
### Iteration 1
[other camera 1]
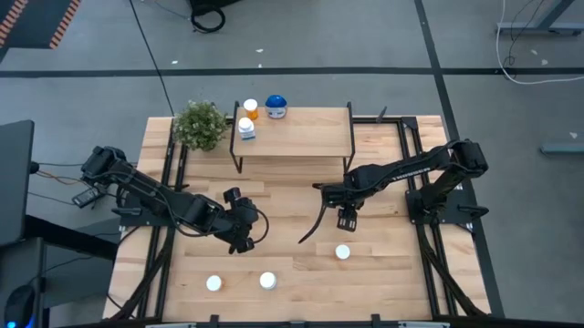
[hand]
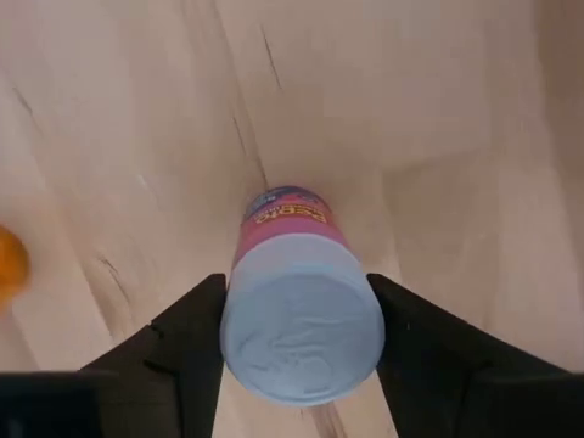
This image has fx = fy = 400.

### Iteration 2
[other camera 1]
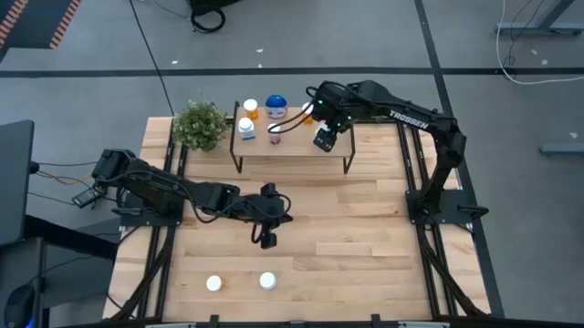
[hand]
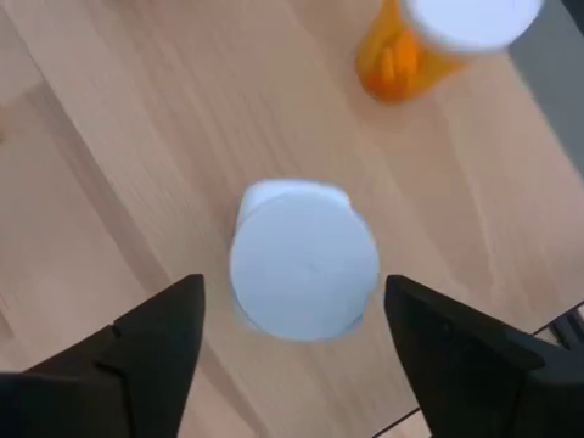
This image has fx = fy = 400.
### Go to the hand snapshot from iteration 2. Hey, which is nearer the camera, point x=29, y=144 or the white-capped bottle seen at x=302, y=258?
the white-capped bottle seen at x=302, y=258

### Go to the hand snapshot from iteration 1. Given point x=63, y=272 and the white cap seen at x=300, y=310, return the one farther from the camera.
point x=63, y=272

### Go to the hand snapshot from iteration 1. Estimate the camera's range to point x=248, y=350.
approximately 8.6 centimetres

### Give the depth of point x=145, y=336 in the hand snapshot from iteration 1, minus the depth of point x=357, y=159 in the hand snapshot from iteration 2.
-12.4 centimetres

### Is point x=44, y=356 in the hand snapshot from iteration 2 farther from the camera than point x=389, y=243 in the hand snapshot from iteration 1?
yes

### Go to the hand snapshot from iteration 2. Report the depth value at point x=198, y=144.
approximately 18.2 centimetres

